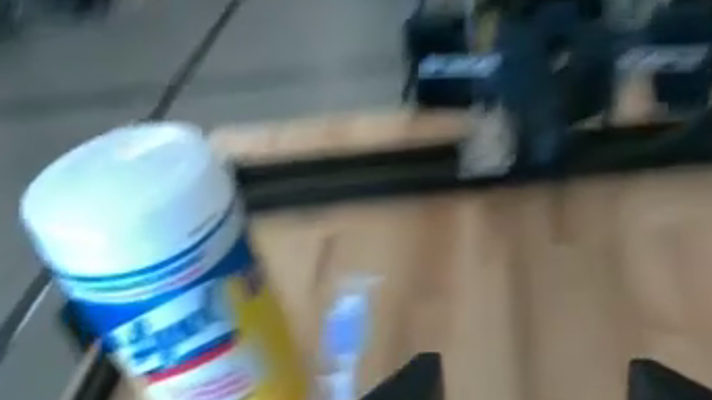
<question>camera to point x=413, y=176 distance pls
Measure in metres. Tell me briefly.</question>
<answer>It's 0.689 m away.</answer>
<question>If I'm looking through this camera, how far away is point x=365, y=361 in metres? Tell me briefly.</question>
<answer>About 0.540 m from the camera.</answer>
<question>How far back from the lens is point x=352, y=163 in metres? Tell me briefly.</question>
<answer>0.722 m from the camera.</answer>
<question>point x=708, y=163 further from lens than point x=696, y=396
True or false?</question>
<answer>True</answer>
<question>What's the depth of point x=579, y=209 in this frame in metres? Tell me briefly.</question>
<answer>0.642 m, roughly.</answer>
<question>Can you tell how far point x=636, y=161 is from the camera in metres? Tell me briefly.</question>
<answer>0.642 m from the camera.</answer>
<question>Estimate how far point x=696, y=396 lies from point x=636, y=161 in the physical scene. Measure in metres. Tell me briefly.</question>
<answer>Close to 0.611 m.</answer>
